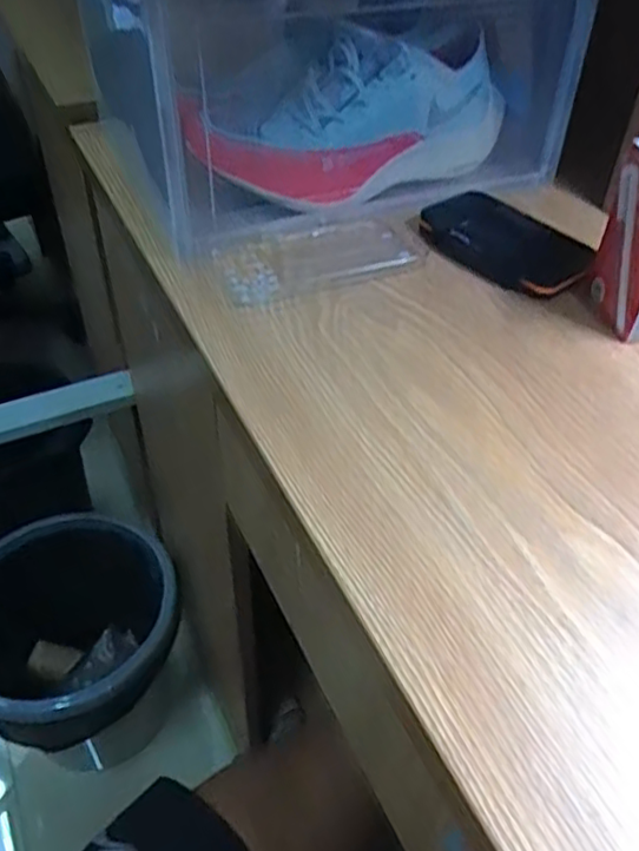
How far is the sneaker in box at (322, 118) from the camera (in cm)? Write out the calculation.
Opposite edges: (186, 147), (489, 65)
True span ≈ 23.9 cm
Span in the image = √((489 − 186)² + (147 − 65)²) = 314 px
Focal length ≈ 720 px
Depth = focal length × true span ÷ span in the image = 720 × 23.9 ÷ 314 = 54.8 cm
